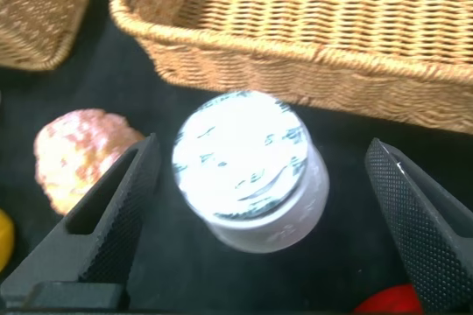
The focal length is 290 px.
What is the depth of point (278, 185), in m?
0.09
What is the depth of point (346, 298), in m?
0.18
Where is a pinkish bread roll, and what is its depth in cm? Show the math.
Position in the image: (81, 143)
Endpoints: (40, 184), (113, 114)
Span in the image = √((113 − 40)² + (184 − 114)²) = 101 px
Actual span ≈ 6.6 cm
Distance = focal length × actual span ÷ span in the image = 290 × 6.6 ÷ 101 = 19.0 cm
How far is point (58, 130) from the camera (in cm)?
18.2
